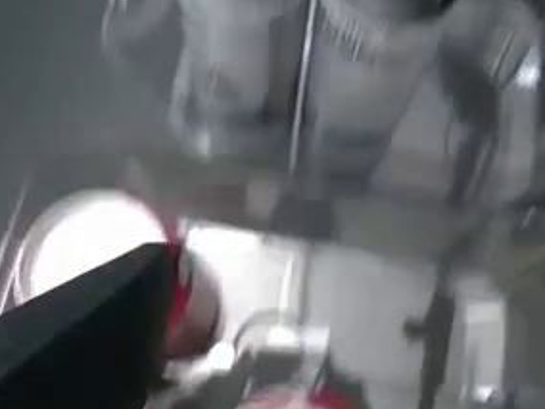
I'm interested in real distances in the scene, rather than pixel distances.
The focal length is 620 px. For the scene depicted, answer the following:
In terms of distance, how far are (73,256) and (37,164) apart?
0.162 metres

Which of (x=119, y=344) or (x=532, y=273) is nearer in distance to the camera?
(x=119, y=344)

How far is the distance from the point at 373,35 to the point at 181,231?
0.180 metres

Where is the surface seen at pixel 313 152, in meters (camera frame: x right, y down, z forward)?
(0.025, -0.031, 0.371)

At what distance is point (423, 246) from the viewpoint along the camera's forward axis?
36.4 centimetres

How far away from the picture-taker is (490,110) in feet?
1.268

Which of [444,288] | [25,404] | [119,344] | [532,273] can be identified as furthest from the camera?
[444,288]

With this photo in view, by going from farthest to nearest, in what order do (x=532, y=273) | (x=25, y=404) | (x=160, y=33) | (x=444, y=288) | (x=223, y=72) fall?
(x=160, y=33), (x=444, y=288), (x=532, y=273), (x=223, y=72), (x=25, y=404)

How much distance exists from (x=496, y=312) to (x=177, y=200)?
0.644ft

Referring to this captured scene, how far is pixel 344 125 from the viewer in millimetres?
316

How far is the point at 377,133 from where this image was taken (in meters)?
0.322

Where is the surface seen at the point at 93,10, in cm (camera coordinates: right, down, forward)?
(-11.4, -12.4, 40.2)

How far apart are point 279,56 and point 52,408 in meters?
0.215

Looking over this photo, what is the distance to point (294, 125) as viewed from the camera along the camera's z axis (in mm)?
349

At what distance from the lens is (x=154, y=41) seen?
1.302 ft

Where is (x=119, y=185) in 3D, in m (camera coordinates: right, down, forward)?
(-0.088, -0.012, 0.374)

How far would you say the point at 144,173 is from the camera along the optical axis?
37.5 centimetres

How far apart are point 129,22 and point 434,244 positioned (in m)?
0.236

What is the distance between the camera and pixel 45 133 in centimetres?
38.2

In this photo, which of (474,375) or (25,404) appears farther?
(474,375)

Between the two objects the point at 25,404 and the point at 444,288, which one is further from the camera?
the point at 444,288

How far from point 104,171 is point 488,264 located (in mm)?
233

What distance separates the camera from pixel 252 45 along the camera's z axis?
0.254 meters
